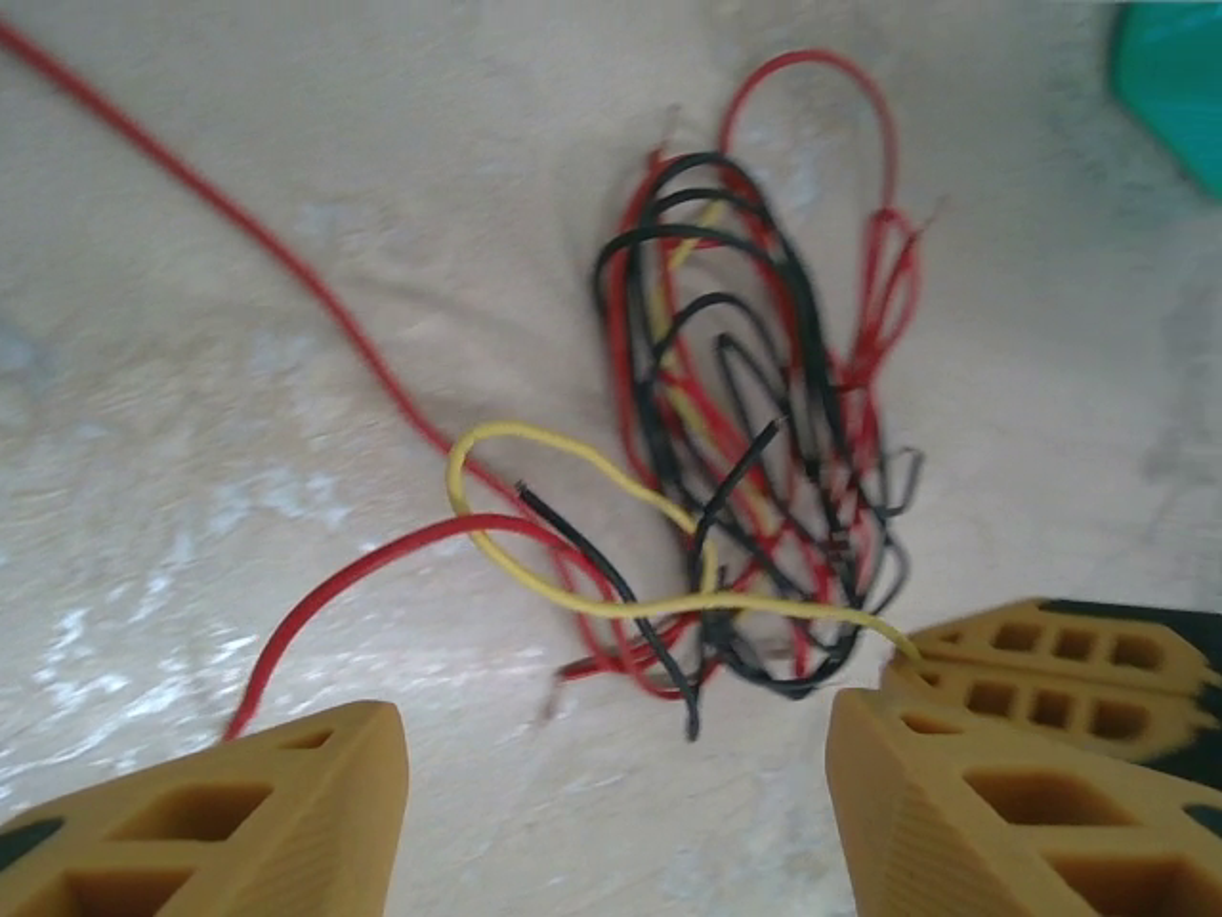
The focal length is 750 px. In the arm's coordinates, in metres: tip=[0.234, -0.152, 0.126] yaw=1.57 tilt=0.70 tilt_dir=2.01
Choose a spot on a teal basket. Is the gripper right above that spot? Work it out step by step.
Teal basket: at (1169, 42)
Going straight down, the gripper lands at: (336, 531)
Error right in the picture ≈ 0.355 m
Error up in the picture ≈ 0.170 m
Picture right, in the arm's axes = (cos(yaw), sin(yaw)) = (cos(1.57), sin(1.57)) = (0.001, 1.000)
Picture up, in the arm's axes = (-sin(yaw), cos(yaw)) = (-1.000, 0.001)
Move = error right × picture right + error up × picture up = 0.355 × (0.001, 1.000) + 0.170 × (-1.000, 0.001) = (-0.170, 0.355) m
Target = tip + move = (0.234, -0.152) + (-0.170, 0.355) = (0.064, 0.203) m
Distance to move = √((-0.170)² + 0.355²) = 0.394 m
Lined up (within 0.02 m)? 0.394 ≥ 0.02, so no
